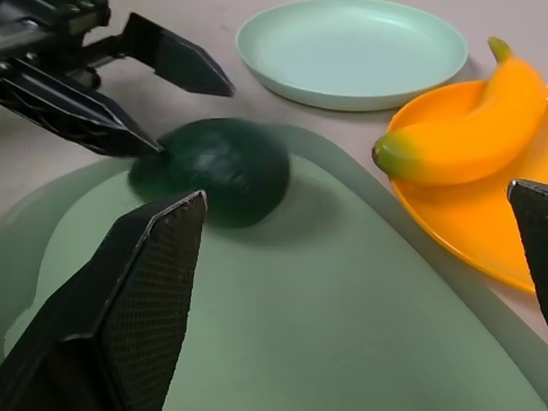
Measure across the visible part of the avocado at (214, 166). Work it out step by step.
True size ≈ 6.3 cm
Opposite edges: (163, 149), (286, 190)
Size in the image = √((286 - 163)² + (190 - 149)²) = 130 px
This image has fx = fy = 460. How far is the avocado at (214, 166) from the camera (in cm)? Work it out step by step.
Depth = focal length · true size / size in the image = 460 · 6.3 / 130 = 22.3 cm
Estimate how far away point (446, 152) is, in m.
0.237
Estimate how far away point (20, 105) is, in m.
0.204
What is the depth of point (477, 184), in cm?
26.2
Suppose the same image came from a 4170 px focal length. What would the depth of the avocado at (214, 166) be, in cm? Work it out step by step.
Depth = focal length · true size / size in the image = 4170 · 6.3 / 130 = 202.1 cm
